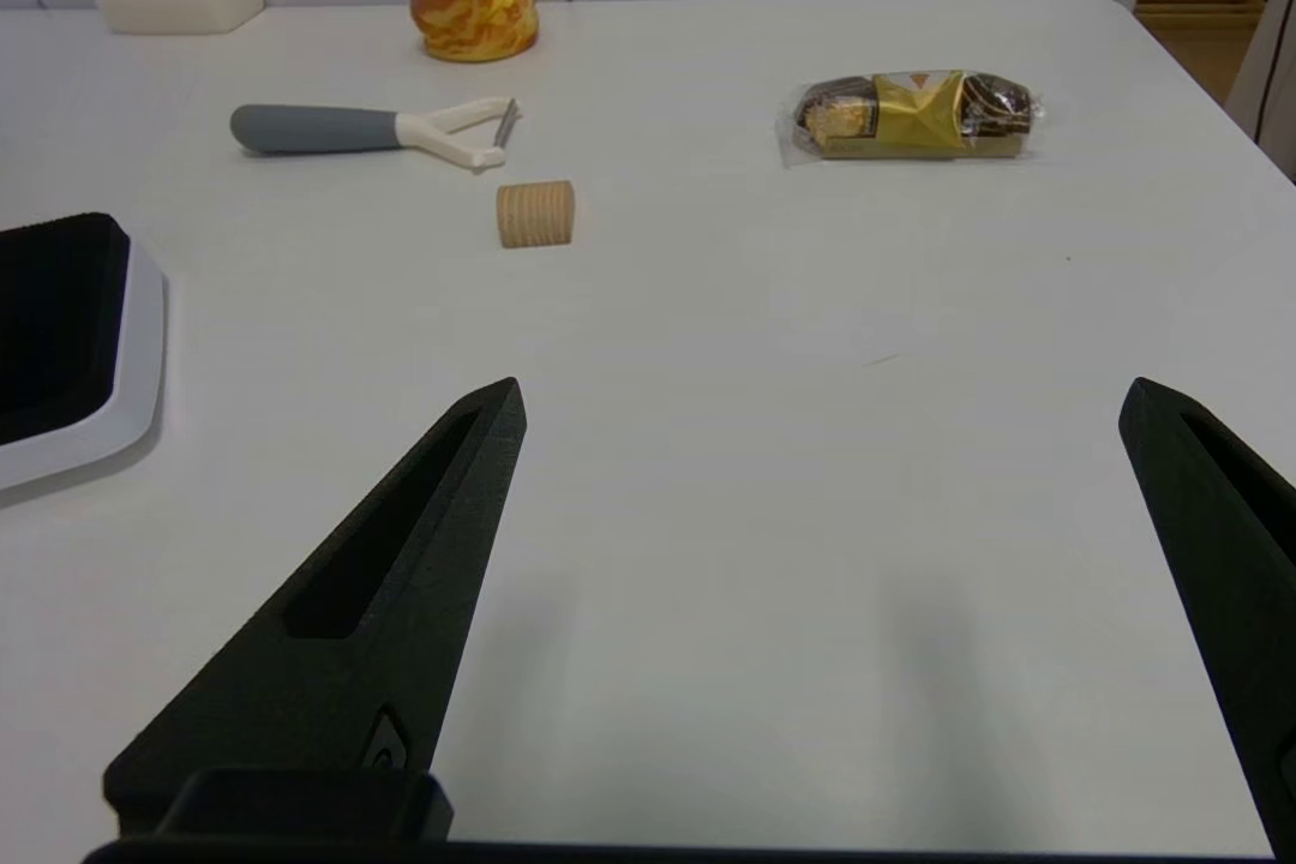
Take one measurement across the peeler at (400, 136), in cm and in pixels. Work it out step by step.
True size ≈ 12.8 cm
Opposite edges: (238, 141), (509, 133)
Apparent size = √((509 − 238)² + (141 − 133)²) = 271 px
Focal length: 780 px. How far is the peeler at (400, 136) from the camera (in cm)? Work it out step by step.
Depth = focal length × true size ÷ apparent size = 780 × 12.8 ÷ 271 = 36.8 cm
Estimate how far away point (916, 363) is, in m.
0.27
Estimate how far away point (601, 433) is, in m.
0.25
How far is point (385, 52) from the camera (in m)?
0.48
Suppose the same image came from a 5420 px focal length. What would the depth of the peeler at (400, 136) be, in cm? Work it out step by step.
Depth = focal length × true size ÷ apparent size = 5420 × 12.8 ÷ 271 = 256.0 cm
